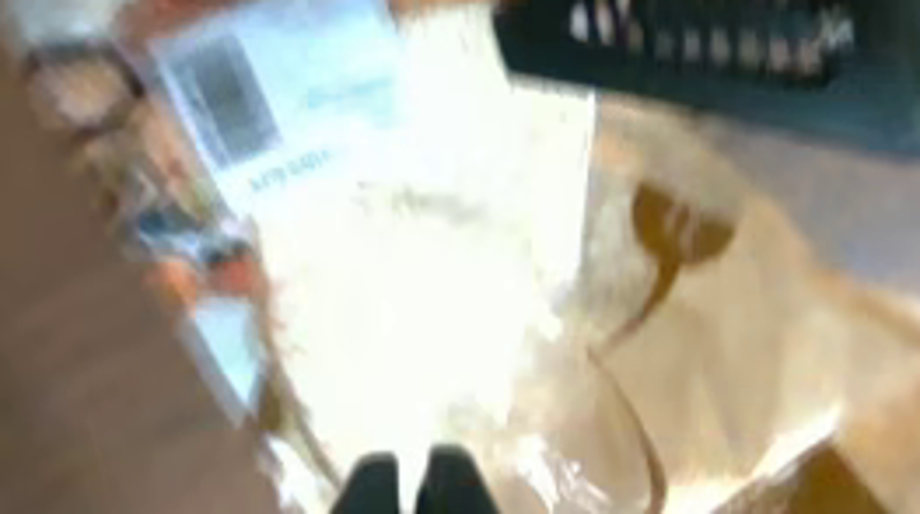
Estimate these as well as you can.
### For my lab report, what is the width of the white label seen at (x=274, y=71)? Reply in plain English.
Roughly 0.044 metres.

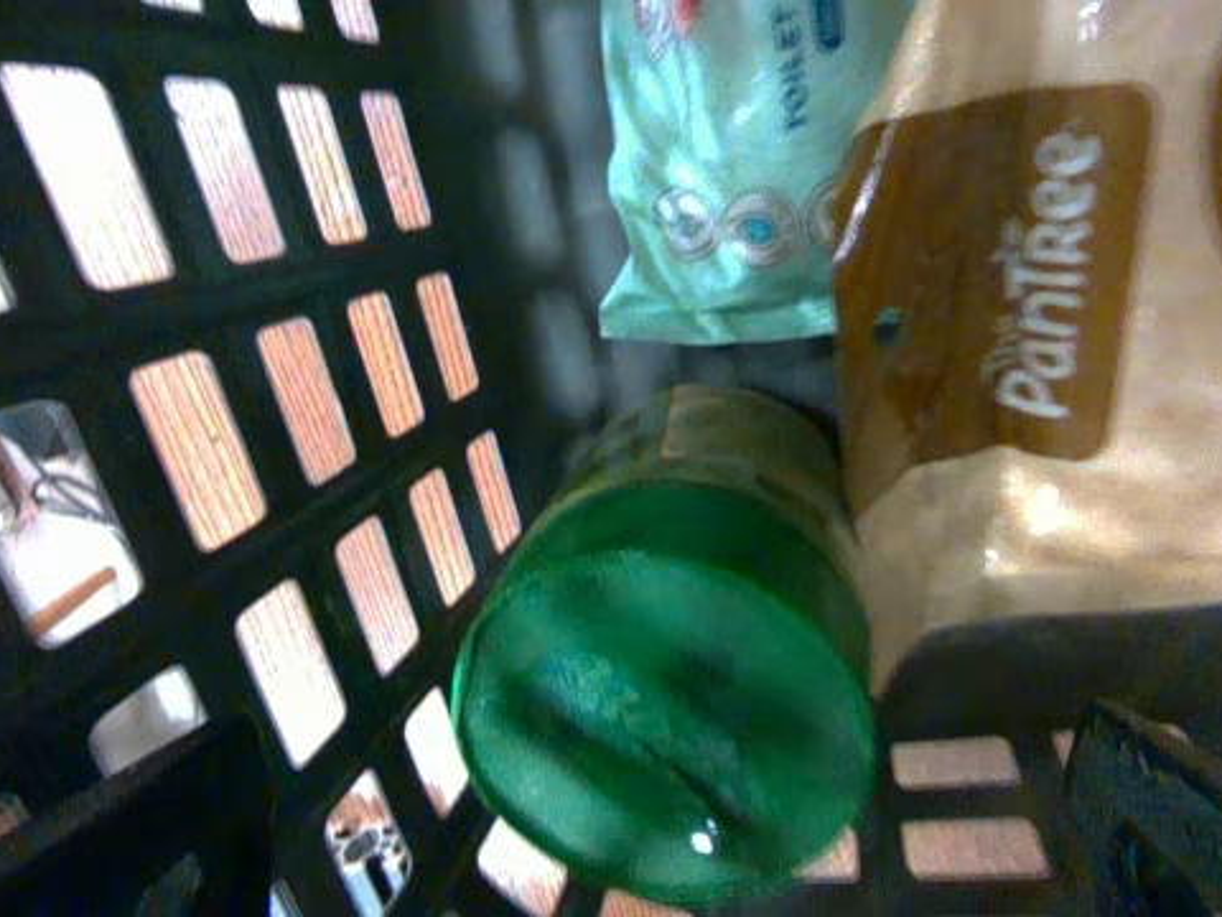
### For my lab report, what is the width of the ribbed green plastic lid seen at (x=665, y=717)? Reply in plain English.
Roughly 0.061 metres.

